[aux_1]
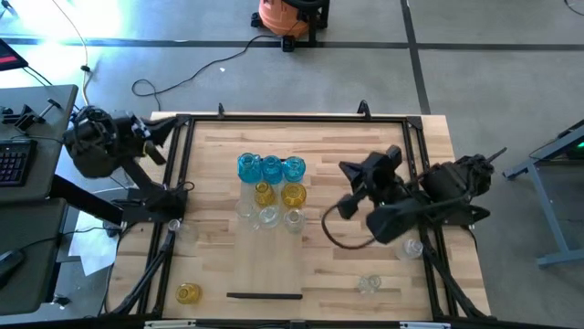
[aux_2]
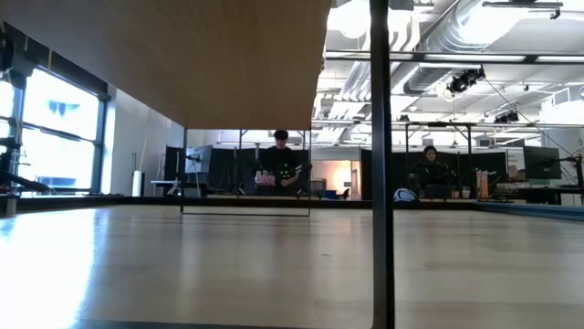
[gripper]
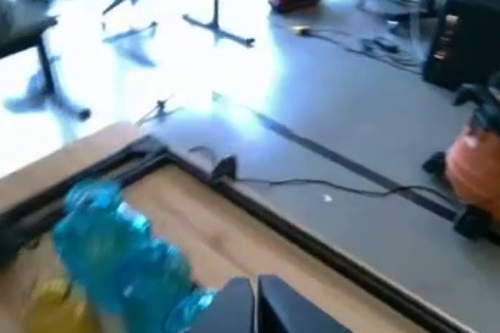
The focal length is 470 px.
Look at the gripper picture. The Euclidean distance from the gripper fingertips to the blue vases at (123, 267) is 29.1cm.
